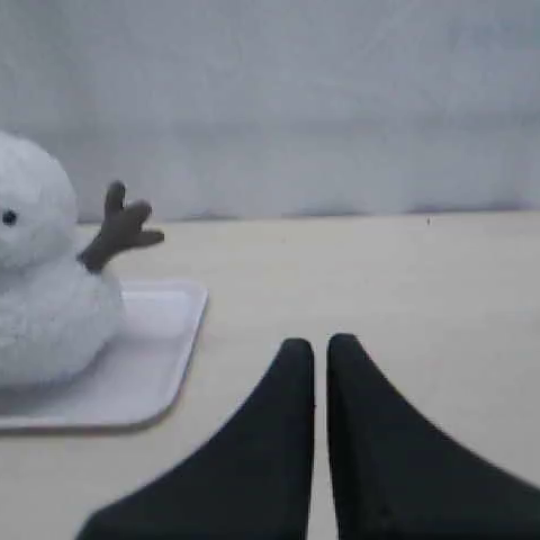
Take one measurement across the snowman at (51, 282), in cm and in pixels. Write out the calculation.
Physical size ~ 16.9 cm
Endpoints: (51, 156), (51, 381)
Size in pixels = 381 - 156 = 225 px
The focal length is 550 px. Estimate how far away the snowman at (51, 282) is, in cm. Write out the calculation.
Depth = focal length * physical size / size in pixels = 550 * 16.9 / 225 = 41.3 cm
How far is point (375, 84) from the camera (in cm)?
66.1
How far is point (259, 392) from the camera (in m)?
0.091
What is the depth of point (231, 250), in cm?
64.8
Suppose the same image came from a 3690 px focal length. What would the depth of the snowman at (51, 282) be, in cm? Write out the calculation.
Depth = focal length * physical size / size in pixels = 3690 * 16.9 / 225 = 277.2 cm
